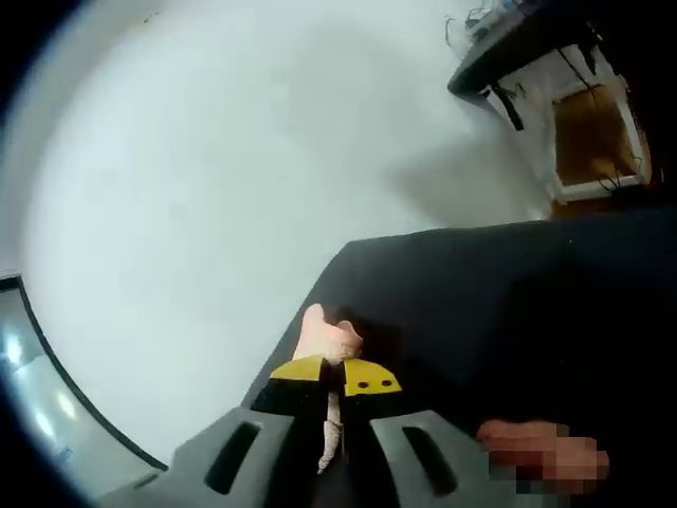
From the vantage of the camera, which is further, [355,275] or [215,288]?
[215,288]

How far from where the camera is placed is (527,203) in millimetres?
618

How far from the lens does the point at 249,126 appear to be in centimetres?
42.8

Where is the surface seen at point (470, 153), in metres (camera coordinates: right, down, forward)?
(0.397, -0.298, 0.536)

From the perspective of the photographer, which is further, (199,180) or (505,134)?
(505,134)

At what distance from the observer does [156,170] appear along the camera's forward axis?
39.2 centimetres

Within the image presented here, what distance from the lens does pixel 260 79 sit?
0.415m

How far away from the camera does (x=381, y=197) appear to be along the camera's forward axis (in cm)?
50.0

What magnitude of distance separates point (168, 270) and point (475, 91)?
1036 millimetres

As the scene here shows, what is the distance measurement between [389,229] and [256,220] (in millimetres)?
301

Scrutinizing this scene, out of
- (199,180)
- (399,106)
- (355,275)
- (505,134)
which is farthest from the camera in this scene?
(505,134)

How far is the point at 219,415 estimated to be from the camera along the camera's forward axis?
455 mm

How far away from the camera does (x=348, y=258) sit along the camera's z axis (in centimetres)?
37.1

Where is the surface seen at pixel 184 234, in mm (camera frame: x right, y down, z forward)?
(-347, -43, 422)

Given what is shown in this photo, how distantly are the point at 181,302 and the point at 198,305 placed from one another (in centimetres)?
4.9

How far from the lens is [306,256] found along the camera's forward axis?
478 millimetres

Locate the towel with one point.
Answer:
[326, 340]

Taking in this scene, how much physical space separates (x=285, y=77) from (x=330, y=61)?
134mm
